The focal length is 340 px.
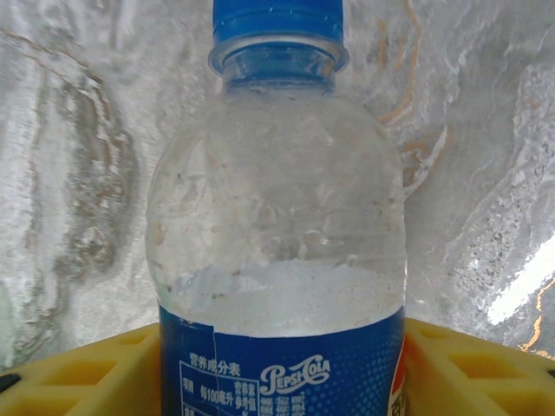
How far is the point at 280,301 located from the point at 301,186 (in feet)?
0.073

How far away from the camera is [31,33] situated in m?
0.181

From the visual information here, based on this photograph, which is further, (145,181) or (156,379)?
(145,181)

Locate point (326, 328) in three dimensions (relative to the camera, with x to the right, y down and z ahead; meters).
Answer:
(0.009, 0.022, 0.061)

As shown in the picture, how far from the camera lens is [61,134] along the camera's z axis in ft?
0.603

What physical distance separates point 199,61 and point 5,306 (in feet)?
0.668

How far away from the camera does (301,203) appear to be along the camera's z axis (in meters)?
0.066

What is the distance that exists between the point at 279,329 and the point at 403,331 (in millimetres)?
34

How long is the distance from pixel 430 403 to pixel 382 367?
1.2 centimetres

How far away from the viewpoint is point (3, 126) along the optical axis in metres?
0.198

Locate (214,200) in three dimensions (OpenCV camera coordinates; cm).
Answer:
(-1.3, -0.2, 6.8)

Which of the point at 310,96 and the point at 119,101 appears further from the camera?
the point at 119,101

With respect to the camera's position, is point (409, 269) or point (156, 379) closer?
point (156, 379)

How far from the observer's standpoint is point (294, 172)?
68 millimetres

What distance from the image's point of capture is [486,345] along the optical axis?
0.072 m

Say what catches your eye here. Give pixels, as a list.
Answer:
- clear Pepsi bottle (277,225)

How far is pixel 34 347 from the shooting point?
21.4 centimetres

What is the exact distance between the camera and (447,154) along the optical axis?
0.409 ft
